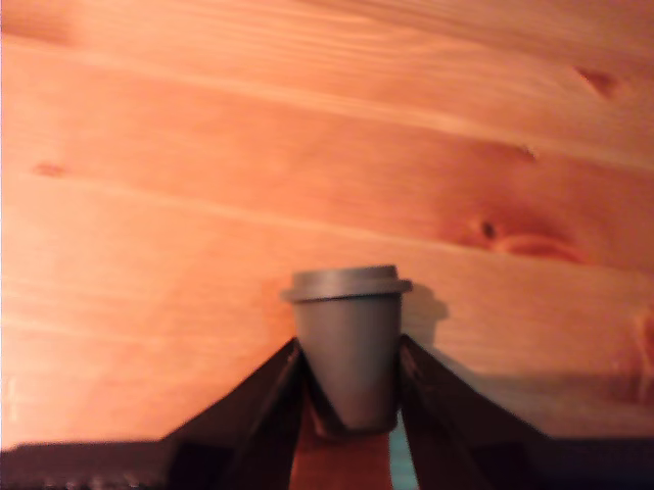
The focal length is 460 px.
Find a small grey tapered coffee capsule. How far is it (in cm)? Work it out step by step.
Position in the image: (345, 308)
Edges: (345, 268), (358, 432)
Span in pixels = sqrt((358 - 345)**2 + (432 - 268)**2) = 165 px
Actual span ~ 4.1 cm
Distance = focal length * actual span / span in pixels = 460 * 4.1 / 165 = 11.4 cm
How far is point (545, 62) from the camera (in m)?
0.20
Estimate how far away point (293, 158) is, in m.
0.16
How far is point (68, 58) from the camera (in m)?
0.16
